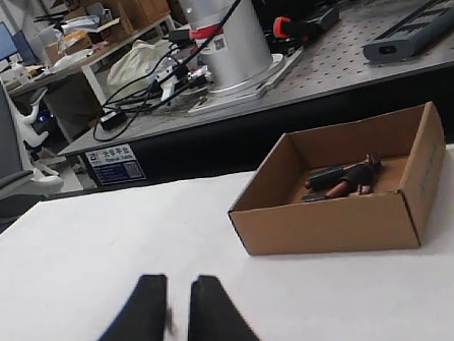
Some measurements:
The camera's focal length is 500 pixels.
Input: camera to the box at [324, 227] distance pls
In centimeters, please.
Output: ~39.8 centimeters
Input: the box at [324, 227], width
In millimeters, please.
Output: ~185 millimeters
